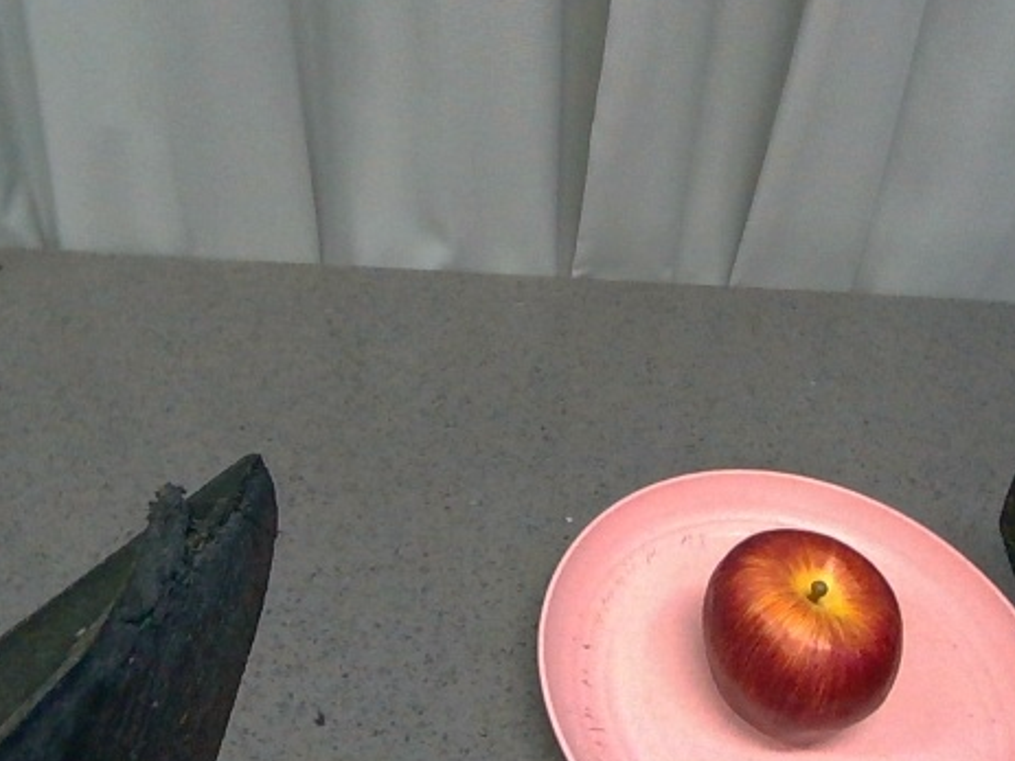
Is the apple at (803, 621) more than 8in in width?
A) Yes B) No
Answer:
B) No
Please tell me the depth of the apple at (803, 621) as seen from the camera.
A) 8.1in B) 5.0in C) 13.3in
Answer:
C) 13.3in
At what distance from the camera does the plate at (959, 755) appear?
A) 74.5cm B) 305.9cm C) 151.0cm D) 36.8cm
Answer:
D) 36.8cm
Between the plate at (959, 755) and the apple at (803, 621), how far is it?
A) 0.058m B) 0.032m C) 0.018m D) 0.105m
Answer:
D) 0.105m
